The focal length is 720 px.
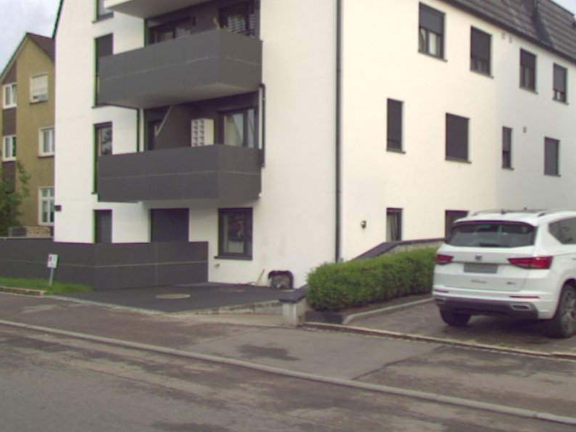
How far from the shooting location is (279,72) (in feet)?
60.7

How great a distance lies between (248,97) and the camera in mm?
19253

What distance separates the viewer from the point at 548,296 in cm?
872

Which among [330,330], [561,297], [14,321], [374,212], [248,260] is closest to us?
[561,297]

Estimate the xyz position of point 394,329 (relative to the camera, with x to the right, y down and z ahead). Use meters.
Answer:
(1.51, 1.55, 10.10)

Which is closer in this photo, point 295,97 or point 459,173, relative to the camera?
point 295,97

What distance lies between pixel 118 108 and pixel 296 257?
773cm

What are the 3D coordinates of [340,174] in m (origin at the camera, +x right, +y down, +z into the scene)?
(1.25, -0.96, 17.10)

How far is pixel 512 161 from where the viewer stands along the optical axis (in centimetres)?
2414

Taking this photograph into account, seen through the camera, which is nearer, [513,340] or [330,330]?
[513,340]

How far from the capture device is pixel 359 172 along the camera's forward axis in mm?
17605

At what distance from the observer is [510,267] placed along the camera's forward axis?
8.89 meters

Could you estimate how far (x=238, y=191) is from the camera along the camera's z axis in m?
18.2

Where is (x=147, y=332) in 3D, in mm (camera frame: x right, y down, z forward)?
(-2137, 1732, 11053)

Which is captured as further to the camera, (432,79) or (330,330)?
(432,79)

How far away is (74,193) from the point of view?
24907 mm

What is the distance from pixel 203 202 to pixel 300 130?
13.1 feet

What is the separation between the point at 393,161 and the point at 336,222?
2.70m

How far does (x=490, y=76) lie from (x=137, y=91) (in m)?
11.1

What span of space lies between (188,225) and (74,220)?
5.99 meters

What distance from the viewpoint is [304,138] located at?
17.9m

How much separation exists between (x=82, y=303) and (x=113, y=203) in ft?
19.1

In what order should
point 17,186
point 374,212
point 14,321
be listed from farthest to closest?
point 17,186 > point 374,212 > point 14,321
